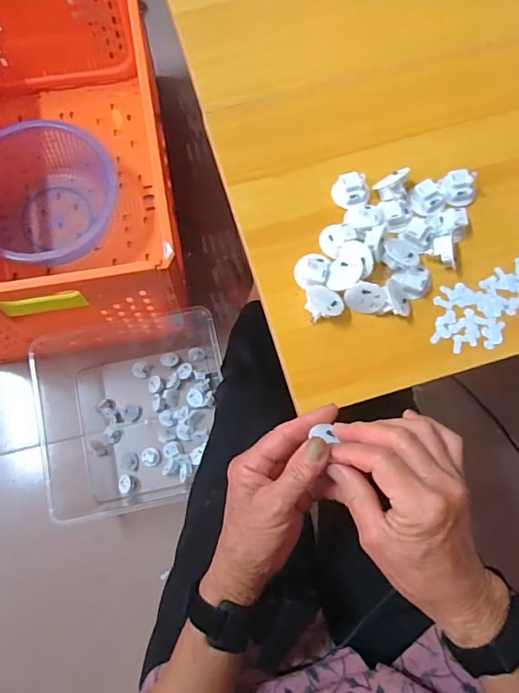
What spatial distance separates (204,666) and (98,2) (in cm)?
106.6

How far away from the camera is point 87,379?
2.981 ft

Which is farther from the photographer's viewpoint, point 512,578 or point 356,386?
point 512,578

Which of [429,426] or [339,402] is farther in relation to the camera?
[339,402]

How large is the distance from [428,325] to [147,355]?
2.026 feet

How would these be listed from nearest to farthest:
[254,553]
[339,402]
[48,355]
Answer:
[254,553], [339,402], [48,355]

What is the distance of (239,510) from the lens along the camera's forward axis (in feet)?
1.147

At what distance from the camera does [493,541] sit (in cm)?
87.0

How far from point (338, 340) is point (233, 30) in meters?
0.329

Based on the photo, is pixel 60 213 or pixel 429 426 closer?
pixel 429 426

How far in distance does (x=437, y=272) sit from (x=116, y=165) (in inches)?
31.81

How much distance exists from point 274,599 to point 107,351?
0.620 meters

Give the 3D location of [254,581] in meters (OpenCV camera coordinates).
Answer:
(-0.004, 0.177, 0.349)

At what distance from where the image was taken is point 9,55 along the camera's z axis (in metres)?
0.966

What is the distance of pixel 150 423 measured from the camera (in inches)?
34.44

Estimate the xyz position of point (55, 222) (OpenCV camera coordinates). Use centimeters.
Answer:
(-41.1, -24.3, 97.2)

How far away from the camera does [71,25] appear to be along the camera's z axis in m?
0.952

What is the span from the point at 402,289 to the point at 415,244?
0.133 ft

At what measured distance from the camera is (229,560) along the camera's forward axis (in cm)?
34.7

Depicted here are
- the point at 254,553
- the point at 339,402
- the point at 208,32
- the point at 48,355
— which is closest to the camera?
the point at 254,553

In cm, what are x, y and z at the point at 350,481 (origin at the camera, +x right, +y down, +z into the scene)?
(6.5, 9.8, 34.2)

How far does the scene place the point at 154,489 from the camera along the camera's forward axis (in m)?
0.857

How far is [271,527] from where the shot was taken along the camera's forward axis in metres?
0.337
